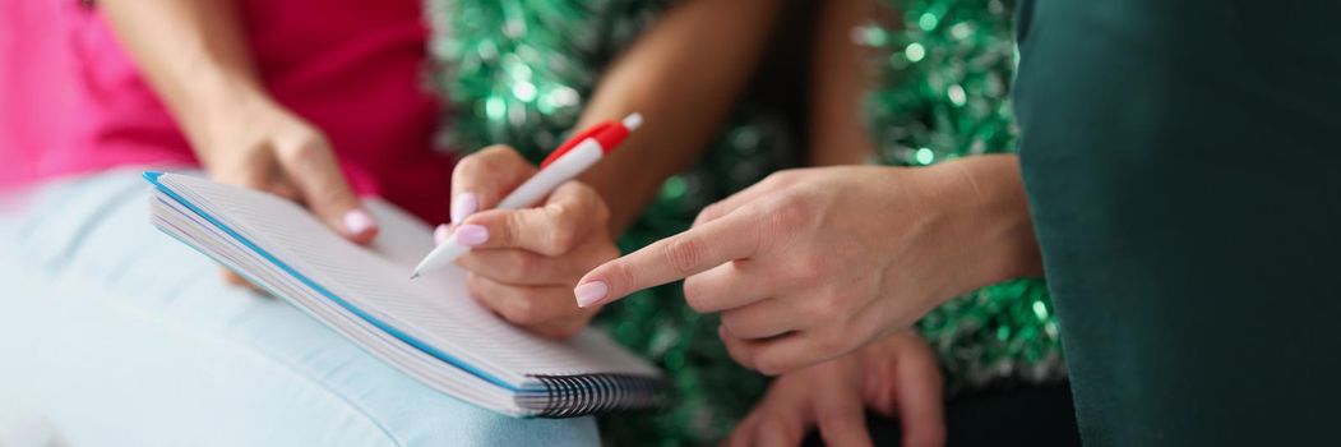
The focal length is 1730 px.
Tell me the distance between the camera and the red and white pen at (548, 178). Round it. Spell it out.
Eighty-five centimetres.
whether the spiral notebook is farther from the viewer than the surface at (264, 4)
Reply YES or NO.
NO.
Along the viewing direction, how far away is the surface at (918, 18)? Round it. Spell it out.
One hundred three centimetres.
Work out how far the surface at (1300, 144) is from the camera's viewpoint. Round it. Spell it out.
Seventy-three centimetres.
So how far away from us is the surface at (1266, 141) in this picture? Round it. Spell it out.
Seventy-three centimetres.
How far are the surface at (918, 18) and the spiral notebook at (402, 305) from each other? Round it. Spell it out.
Forty-one centimetres.
The red and white pen at (548, 178) from the surface at (1300, 144), distance? Round it. Spell it out.
Thirty-five centimetres.
